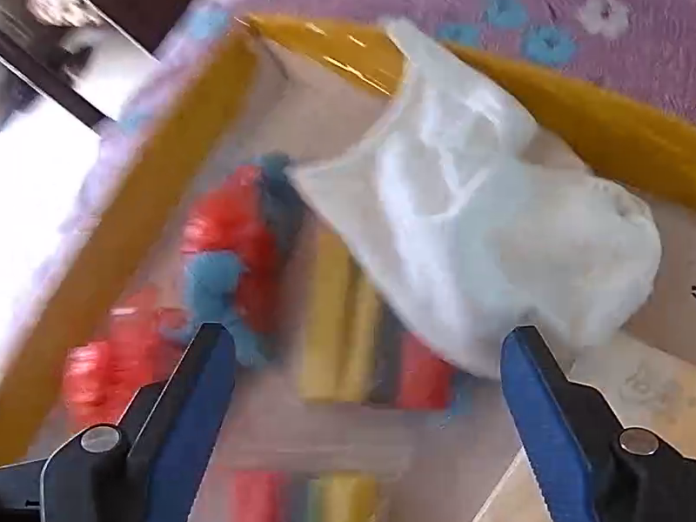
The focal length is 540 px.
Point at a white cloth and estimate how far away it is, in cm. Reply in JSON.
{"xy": [473, 239], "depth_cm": 12.7}
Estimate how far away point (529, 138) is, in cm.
13.9
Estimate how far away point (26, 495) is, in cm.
6.1
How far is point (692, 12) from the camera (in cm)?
16.6
